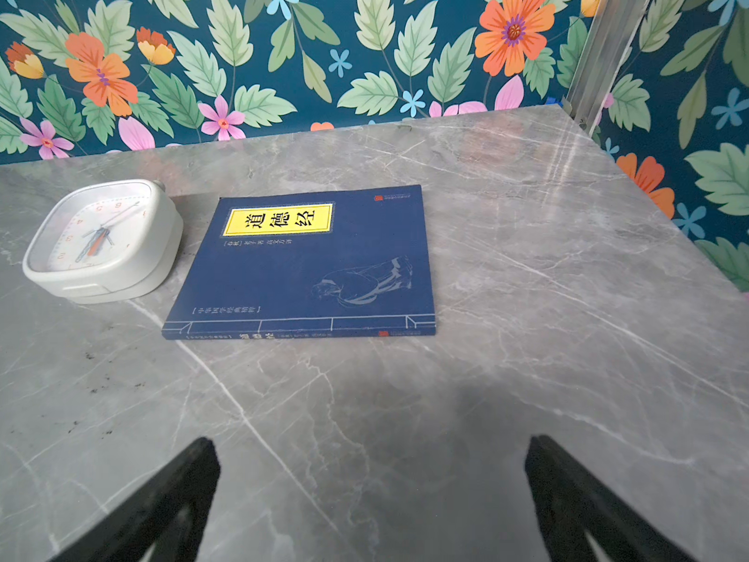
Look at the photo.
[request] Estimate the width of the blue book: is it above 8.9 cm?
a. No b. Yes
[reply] b
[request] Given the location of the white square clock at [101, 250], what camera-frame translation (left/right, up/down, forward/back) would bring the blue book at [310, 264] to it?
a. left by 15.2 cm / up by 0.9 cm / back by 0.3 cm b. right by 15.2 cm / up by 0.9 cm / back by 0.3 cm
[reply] a
